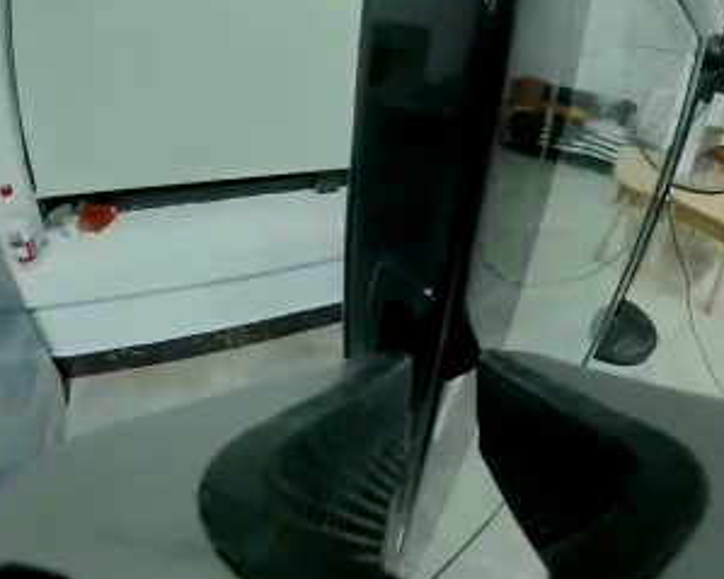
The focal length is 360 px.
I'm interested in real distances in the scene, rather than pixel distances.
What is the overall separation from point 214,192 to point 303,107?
425mm

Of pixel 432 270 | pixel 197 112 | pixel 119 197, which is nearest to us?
pixel 432 270

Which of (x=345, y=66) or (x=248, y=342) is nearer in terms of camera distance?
(x=345, y=66)

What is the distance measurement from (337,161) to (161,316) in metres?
0.71

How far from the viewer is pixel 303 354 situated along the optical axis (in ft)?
4.15

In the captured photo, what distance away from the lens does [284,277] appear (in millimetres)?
1146

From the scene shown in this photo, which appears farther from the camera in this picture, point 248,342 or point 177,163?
point 248,342

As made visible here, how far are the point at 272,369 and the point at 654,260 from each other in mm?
1858

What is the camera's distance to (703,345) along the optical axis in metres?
1.17

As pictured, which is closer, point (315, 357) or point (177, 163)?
point (177, 163)

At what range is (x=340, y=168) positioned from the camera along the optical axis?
118.8cm

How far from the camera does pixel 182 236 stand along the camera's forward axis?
42.08 inches

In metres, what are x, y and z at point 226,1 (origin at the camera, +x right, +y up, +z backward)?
(-0.388, 0.696, -0.738)

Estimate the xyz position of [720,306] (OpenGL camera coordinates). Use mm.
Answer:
(1673, -218, -1304)

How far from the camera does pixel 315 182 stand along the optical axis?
1.26 m

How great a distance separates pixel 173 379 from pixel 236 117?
0.81m

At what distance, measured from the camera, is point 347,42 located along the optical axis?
906 millimetres

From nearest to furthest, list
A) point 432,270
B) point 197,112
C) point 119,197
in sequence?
point 432,270 < point 197,112 < point 119,197

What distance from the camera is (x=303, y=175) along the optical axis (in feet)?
4.09

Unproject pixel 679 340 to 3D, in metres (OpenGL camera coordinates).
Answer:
(1.252, -0.301, -1.204)

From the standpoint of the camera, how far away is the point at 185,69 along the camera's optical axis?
0.82 m

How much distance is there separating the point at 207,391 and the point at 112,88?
34.70 inches

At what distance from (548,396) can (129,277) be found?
1.12 metres
